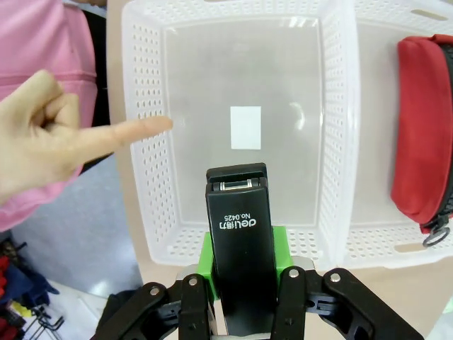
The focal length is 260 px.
The span of the white sticker near [245, 128] along its longest direction is 2 inches.
The range from the camera to the white sticker near [245, 128] is 12 inches.
